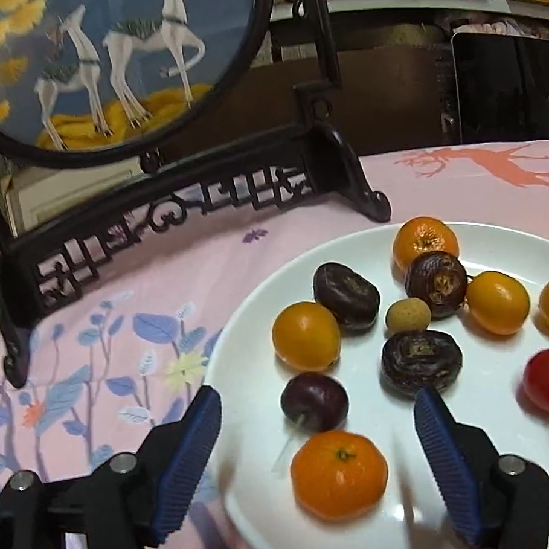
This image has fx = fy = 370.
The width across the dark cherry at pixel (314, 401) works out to 3.1 centimetres.
